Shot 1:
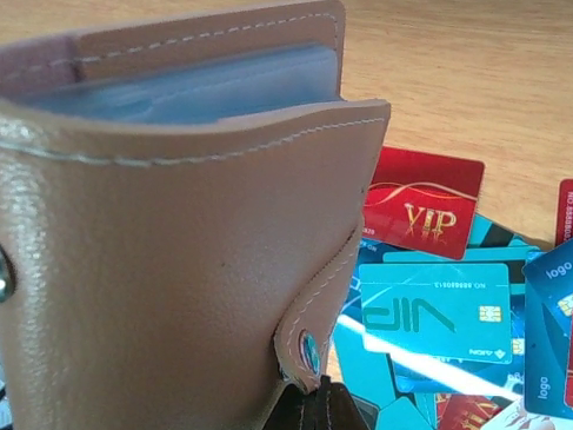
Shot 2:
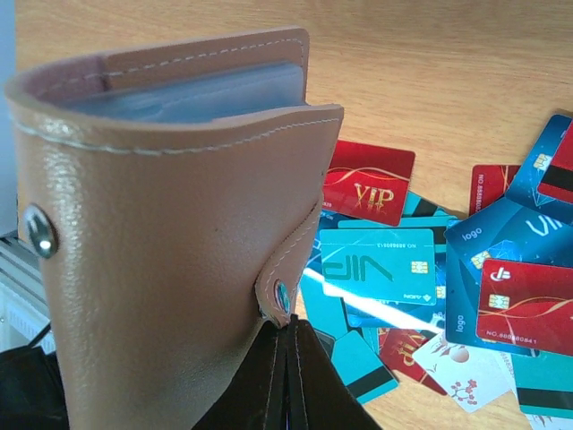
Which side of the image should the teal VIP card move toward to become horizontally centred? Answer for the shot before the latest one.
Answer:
left
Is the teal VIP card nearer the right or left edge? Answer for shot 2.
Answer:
right
